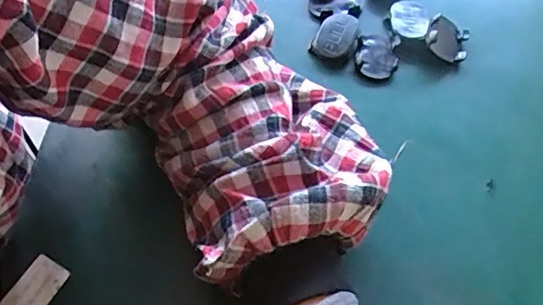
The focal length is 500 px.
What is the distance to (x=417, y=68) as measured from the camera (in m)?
0.380

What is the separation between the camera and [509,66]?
39.5cm

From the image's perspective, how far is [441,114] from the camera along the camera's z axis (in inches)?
14.35

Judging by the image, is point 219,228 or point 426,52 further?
point 426,52

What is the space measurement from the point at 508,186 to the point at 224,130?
0.190 meters

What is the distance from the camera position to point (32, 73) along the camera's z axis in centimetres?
20.2

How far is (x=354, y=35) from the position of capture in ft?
1.236

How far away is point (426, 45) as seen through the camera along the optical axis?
377 millimetres

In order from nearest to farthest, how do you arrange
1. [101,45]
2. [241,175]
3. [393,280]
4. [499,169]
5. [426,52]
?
[101,45]
[241,175]
[393,280]
[499,169]
[426,52]

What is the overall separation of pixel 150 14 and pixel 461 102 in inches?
9.36

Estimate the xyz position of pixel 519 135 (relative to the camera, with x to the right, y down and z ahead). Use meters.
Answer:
(0.167, -0.012, 0.353)

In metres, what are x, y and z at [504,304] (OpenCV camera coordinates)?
(0.131, 0.085, 0.295)

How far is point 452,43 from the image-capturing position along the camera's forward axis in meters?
0.389

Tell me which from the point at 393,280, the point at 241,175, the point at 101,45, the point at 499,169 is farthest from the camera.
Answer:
the point at 499,169

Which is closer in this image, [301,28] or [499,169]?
[499,169]

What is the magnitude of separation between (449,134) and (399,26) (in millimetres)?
95

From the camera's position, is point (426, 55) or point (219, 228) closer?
point (219, 228)

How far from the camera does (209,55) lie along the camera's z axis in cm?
27.0

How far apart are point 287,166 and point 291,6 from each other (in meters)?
0.212

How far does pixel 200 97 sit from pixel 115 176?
0.324 feet

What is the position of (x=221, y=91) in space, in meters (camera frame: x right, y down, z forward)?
(-0.028, -0.034, 0.272)

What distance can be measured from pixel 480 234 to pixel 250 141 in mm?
159

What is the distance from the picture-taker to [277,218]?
0.754 ft
